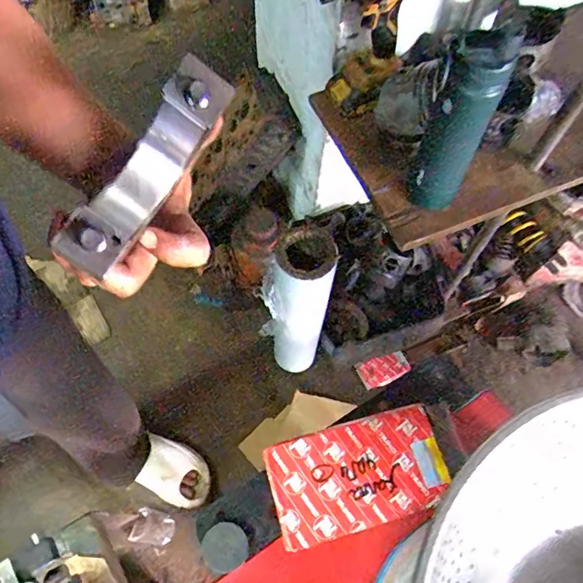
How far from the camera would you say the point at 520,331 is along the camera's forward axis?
130.1cm

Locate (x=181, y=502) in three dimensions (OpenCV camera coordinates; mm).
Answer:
(-250, 480, 1097)

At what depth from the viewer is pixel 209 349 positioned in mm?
1300

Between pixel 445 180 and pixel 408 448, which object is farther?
pixel 445 180

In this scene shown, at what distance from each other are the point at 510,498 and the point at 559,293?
111.7 centimetres

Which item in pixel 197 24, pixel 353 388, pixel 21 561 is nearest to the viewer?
pixel 21 561

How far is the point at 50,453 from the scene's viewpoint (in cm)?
111.6

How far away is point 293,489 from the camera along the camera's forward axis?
0.434 metres

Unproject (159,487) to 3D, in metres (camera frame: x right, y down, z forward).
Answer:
(-0.301, 0.448, 1.101)

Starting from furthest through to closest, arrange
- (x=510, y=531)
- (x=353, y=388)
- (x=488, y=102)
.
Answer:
(x=353, y=388) > (x=488, y=102) > (x=510, y=531)

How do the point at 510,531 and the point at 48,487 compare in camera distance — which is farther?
the point at 48,487

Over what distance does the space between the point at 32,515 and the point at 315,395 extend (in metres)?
0.701

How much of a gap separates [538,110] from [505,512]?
0.729 metres

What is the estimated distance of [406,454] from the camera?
453mm

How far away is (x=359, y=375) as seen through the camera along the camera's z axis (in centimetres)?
127.6

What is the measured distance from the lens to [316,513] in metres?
0.425

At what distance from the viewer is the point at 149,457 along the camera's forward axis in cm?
110.2

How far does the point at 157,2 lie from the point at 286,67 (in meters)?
1.118

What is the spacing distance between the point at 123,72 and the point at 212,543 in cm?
198.0

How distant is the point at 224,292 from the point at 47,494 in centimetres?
62.7

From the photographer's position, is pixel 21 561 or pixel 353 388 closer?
pixel 21 561

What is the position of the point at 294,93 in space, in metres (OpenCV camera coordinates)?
(0.005, -0.401, 1.026)

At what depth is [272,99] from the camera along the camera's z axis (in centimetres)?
109.5
